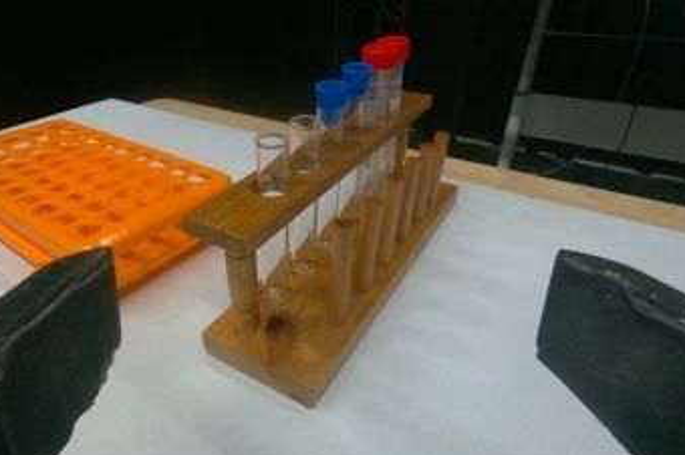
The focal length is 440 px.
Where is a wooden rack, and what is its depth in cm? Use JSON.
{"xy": [289, 349], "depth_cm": 21.5}
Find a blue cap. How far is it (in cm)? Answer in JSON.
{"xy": [357, 69], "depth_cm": 24.8}
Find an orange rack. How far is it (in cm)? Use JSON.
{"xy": [63, 186], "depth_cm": 30.7}
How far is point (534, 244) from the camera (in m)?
0.310
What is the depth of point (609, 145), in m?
1.404
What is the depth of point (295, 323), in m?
0.230
